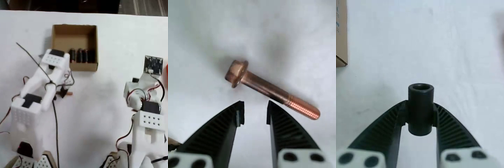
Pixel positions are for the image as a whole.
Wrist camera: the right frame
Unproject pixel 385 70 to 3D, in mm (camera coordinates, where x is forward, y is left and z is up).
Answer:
(212, 46, 18)

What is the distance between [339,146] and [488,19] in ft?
0.842

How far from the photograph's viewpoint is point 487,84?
0.200m

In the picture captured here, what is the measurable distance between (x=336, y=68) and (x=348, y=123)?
0.076 metres

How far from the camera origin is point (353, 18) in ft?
0.770

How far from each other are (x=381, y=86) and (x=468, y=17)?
0.157 meters

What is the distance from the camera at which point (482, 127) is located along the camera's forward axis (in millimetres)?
187

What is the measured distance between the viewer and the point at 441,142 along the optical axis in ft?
0.292

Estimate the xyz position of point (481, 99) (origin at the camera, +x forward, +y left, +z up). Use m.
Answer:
(0.195, -0.077, -0.019)

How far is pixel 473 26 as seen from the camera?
22.1 cm

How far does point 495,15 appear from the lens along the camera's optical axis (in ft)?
0.730

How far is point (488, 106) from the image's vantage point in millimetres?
193

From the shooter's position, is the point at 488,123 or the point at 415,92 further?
the point at 488,123

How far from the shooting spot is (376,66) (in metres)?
0.215

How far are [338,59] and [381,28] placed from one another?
7.4 centimetres

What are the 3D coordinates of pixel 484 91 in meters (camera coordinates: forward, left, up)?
(0.198, -0.081, -0.009)

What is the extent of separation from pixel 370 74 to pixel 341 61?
0.037m

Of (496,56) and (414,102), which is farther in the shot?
(496,56)

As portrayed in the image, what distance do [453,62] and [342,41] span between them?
0.147m

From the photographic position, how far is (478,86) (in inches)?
7.86

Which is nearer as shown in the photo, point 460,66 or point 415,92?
point 415,92
